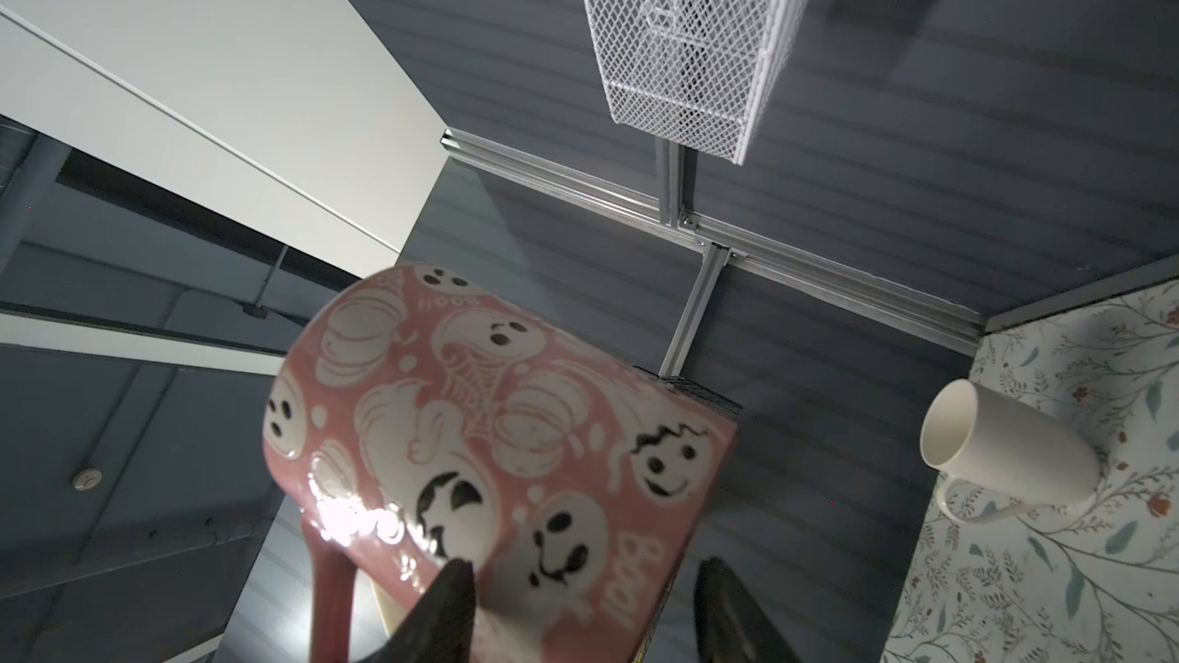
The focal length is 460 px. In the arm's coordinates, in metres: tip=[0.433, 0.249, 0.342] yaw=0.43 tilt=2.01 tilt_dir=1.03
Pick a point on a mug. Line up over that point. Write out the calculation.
Mug: at (493, 429)
Going straight down, the gripper lands at: (581, 581)
Offset right in the image ≈ 0.016 m (measured in the arm's xy plane; from this camera angle, the point appears left of the landing spot)
Offset up in the image ≈ -0.002 m
Image right, in the arm's axes = (cos(yaw), sin(yaw)) = (cos(0.43), sin(0.43)) = (0.909, 0.417)
Image up, in the arm's axes = (-sin(yaw), cos(yaw)) = (-0.417, 0.909)
Move = offset right * image right + offset up * image up = 0.016 * (0.909, 0.417) + (-0.002) * (-0.417, 0.909) = (0.015, 0.005) m
Goal = tip + move = (0.433, 0.249) + (0.015, 0.005) = (0.448, 0.254) m
Distance to move = sqrt(0.015^2 + 0.005^2) = 0.016 m
Lined up before the move (within 0.02 m)? 0.016 < 0.02, so yes
